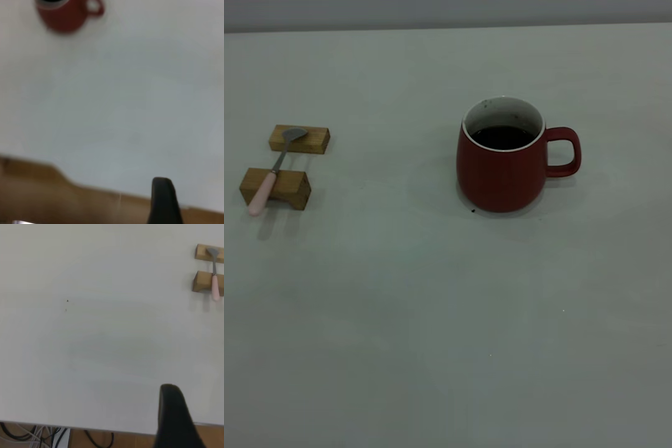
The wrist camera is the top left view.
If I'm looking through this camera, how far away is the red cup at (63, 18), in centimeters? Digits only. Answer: 52.0
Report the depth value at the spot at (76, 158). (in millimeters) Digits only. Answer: 515
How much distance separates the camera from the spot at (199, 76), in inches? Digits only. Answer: 21.2
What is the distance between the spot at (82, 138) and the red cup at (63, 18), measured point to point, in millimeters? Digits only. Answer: 212
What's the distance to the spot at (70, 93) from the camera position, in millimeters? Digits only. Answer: 548
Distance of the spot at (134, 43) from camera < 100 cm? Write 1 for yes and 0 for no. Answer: 1
